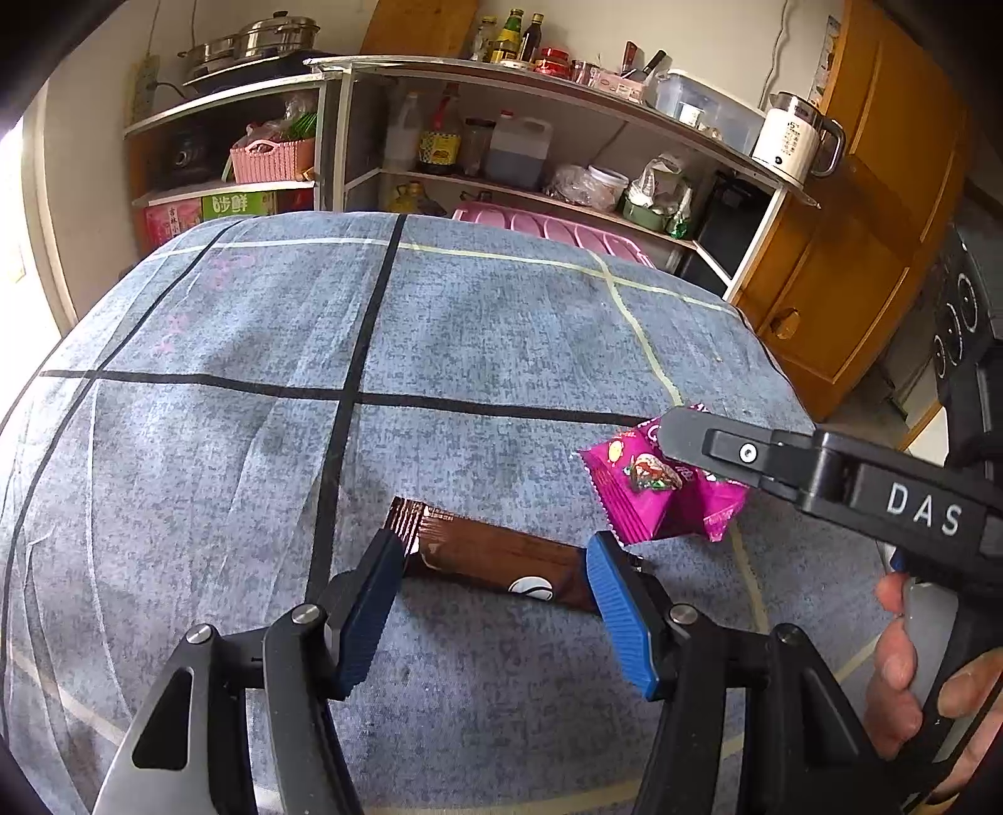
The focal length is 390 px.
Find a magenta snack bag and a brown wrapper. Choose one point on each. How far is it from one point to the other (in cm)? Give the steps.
Magenta snack bag: at (652, 496), depth ≈ 11.8 cm
Brown wrapper: at (444, 544), depth ≈ 11.6 cm
Difference in the image plane ≈ 6.9 cm
Depth difference = 11.8 - 11.6 = 0.2 cm
Straight-line distance = √(difference in the image plane² + depth difference²) = √(6.9² + 0.2²) = 6.9 cm
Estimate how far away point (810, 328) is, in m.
0.956
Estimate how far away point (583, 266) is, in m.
0.287
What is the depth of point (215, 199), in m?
0.671
